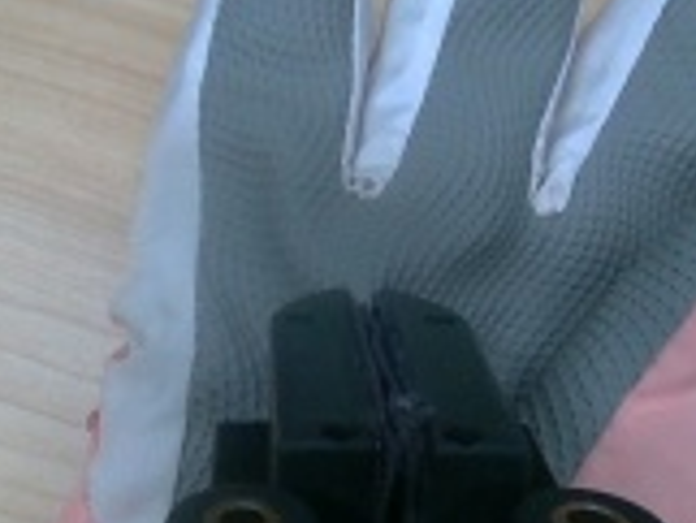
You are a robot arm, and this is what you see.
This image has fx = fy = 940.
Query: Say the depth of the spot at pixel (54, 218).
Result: The z-distance from the camera to the spot at pixel (54, 218) is 18.6 cm.
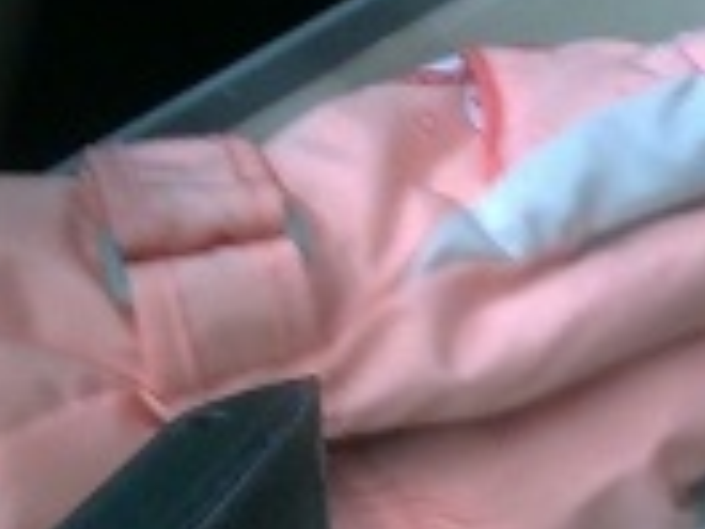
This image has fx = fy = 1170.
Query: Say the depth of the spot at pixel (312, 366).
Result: The z-distance from the camera to the spot at pixel (312, 366) is 15.8 cm.
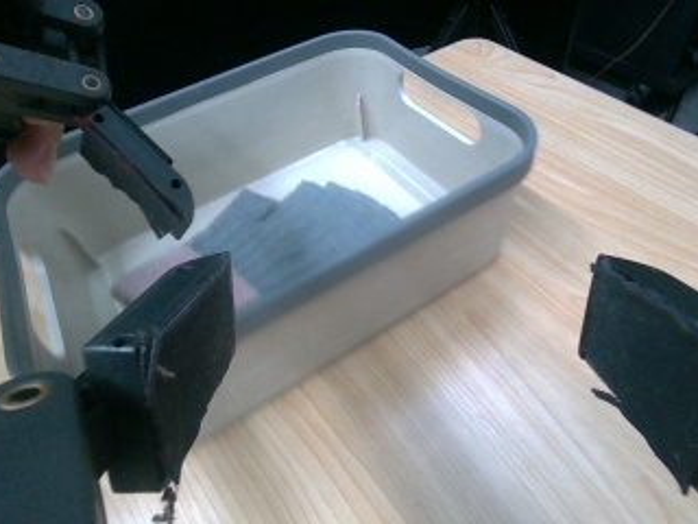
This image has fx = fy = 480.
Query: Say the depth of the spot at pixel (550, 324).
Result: The z-distance from the camera to the spot at pixel (550, 324) is 26.9 cm.
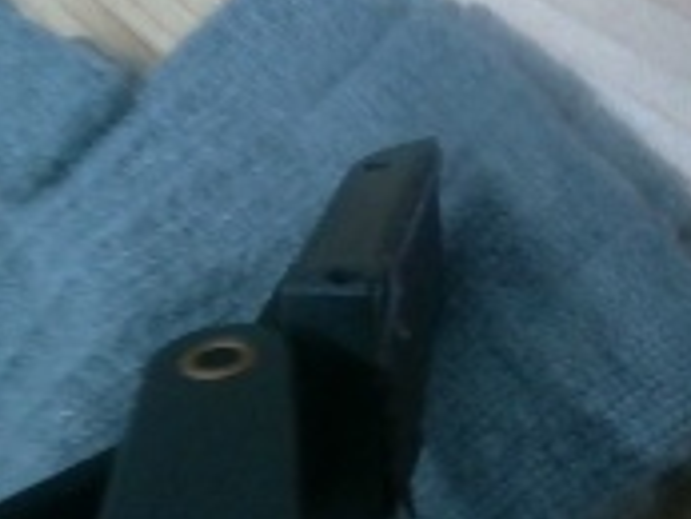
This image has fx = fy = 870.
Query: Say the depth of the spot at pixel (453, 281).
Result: The z-distance from the camera to the spot at pixel (453, 281) is 9.3 cm.
